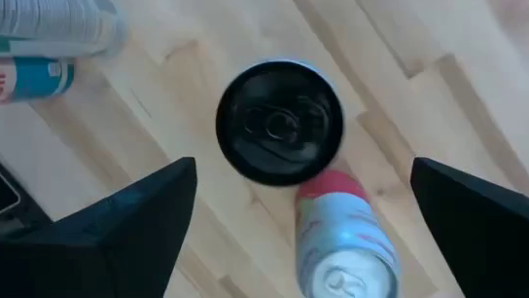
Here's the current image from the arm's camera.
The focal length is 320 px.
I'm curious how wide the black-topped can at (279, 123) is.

Approx. 54 mm

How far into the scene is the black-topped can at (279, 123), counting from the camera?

Approx. 135 mm

